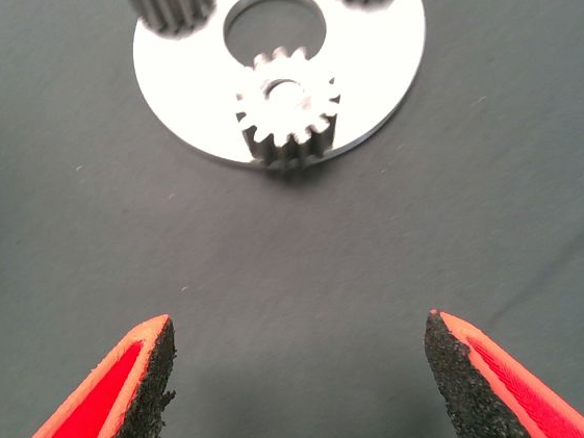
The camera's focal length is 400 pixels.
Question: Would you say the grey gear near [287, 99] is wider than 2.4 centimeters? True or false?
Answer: True

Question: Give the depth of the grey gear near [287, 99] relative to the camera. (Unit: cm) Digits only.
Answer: 15.0

